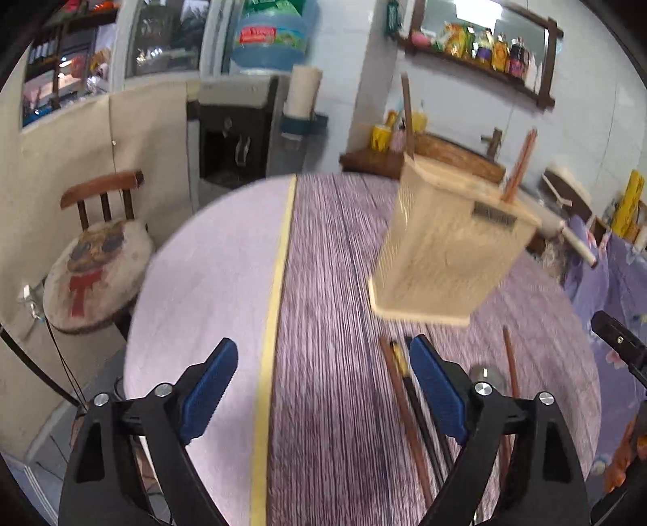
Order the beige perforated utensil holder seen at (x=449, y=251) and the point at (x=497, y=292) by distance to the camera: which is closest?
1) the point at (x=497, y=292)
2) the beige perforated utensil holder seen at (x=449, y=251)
2) the beige perforated utensil holder seen at (x=449, y=251)
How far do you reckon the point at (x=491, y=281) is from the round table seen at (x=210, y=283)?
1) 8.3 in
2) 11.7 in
2) 11.7 in
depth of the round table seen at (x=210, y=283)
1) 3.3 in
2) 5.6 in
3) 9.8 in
3) 9.8 in
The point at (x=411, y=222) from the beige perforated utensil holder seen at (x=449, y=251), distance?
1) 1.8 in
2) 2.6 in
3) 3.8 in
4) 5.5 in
1) 1.8 in
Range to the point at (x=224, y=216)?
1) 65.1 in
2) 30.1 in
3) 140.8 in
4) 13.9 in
4) 13.9 in
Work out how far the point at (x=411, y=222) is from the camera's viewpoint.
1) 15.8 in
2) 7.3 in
2) 7.3 in
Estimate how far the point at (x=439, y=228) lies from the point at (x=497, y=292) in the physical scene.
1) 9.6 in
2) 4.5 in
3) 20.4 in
1) 9.6 in
